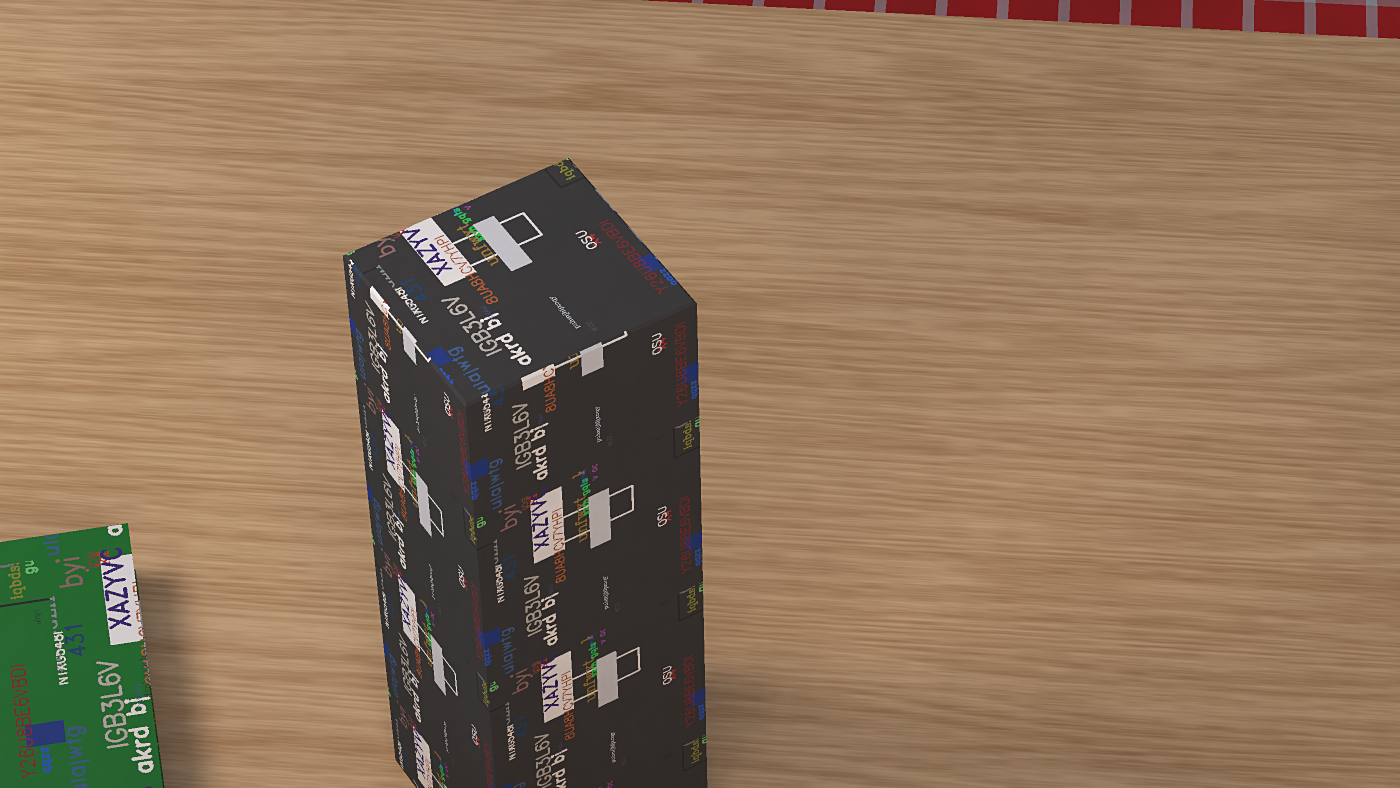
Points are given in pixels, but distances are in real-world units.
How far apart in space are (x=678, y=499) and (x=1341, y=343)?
33.6 centimetres

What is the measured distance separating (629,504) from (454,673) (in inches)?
3.28

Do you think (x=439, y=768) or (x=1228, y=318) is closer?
(x=439, y=768)

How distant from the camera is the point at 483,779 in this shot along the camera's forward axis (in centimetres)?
128.4

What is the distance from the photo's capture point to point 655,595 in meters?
1.259

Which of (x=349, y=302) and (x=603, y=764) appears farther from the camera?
(x=603, y=764)

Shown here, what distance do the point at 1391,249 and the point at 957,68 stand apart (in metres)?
0.176

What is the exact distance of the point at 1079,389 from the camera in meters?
1.467

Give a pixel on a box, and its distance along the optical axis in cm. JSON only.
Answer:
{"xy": [534, 493], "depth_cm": 119.8}

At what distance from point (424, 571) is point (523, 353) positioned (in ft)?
0.350

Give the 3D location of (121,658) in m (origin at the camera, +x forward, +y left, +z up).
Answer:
(1.361, 0.182, -0.083)

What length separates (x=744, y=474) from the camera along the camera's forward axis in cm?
144.3

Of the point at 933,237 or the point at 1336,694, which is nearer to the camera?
the point at 1336,694

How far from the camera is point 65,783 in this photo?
52.22 inches

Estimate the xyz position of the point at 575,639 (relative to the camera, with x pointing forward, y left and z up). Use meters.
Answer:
(1.252, 0.036, -0.071)

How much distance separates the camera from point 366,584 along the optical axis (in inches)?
55.58

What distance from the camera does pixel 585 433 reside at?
3.916 ft

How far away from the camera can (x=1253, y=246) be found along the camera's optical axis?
1514 millimetres
